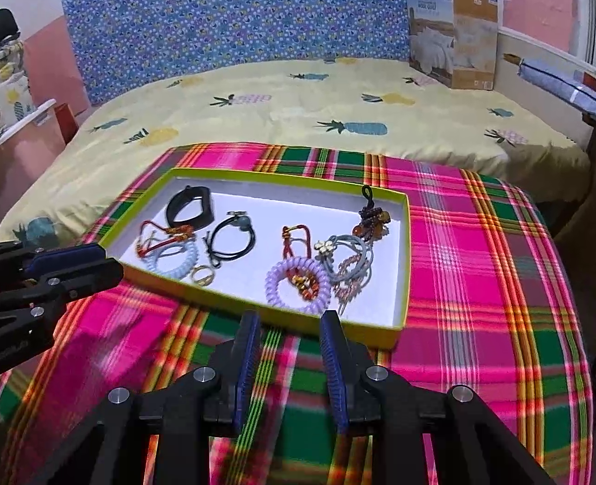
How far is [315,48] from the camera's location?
1.168 m

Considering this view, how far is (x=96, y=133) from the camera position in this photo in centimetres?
77.3

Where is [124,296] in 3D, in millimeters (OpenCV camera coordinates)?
(-161, 50, 227)

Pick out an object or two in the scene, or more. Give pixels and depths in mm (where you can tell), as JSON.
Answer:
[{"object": "cloth", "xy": [475, 285], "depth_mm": 223}, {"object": "lilac coil band", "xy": [297, 285]}, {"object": "tray", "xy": [406, 234], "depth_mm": 239}]

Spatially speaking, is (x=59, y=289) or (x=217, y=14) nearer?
(x=59, y=289)

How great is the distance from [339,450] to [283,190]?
0.249m

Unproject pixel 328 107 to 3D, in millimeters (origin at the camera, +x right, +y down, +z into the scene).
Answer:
(88, -381, 744)

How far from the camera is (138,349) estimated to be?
19.1 cm

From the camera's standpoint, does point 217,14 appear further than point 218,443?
Yes

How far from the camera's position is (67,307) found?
21.3cm

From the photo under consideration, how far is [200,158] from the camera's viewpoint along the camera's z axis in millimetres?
396

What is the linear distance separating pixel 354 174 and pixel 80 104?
4.954 ft

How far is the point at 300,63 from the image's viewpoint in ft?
3.787

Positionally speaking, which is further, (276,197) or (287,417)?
(276,197)

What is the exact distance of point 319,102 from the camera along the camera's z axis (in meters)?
0.784

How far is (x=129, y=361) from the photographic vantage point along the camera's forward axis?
183mm

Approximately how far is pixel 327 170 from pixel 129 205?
0.264 metres

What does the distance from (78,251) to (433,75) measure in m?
1.502
